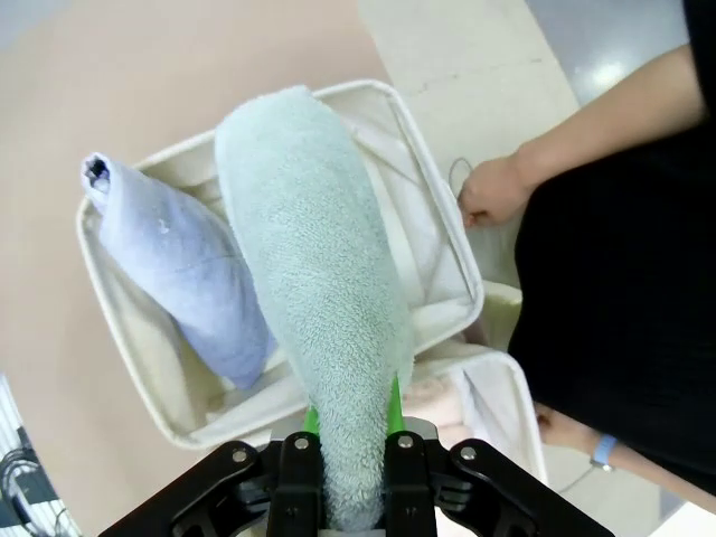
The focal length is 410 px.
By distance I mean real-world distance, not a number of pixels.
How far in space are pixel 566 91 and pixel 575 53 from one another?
0.828ft

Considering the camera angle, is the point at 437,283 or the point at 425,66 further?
the point at 425,66

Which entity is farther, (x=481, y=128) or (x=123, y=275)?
(x=481, y=128)

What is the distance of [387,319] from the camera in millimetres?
135

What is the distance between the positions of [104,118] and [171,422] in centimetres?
35.6

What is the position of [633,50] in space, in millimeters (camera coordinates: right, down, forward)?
(1371, -1129, 1452)

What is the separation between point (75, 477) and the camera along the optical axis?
0.39 meters

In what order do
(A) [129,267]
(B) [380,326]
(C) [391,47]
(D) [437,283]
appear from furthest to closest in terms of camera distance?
(C) [391,47], (D) [437,283], (A) [129,267], (B) [380,326]

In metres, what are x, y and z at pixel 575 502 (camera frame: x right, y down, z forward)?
(0.987, 1.020, 1.455)

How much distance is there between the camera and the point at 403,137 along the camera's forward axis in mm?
352

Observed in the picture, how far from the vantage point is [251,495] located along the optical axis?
3.70 inches

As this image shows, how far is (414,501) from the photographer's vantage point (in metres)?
0.08

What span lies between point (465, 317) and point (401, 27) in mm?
1361

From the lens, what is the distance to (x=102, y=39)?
15.14 inches

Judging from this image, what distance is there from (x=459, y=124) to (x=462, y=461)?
4.584 ft

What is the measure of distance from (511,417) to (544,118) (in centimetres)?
139.3

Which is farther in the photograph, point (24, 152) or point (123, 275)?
point (24, 152)

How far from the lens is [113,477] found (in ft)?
1.28

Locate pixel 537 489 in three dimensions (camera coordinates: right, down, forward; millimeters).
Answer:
(43, 50, 81)

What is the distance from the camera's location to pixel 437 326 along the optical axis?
0.33 m

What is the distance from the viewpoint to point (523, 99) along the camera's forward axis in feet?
4.43

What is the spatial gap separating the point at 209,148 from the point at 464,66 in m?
1.32

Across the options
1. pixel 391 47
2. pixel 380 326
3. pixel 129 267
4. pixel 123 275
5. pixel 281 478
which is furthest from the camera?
pixel 391 47
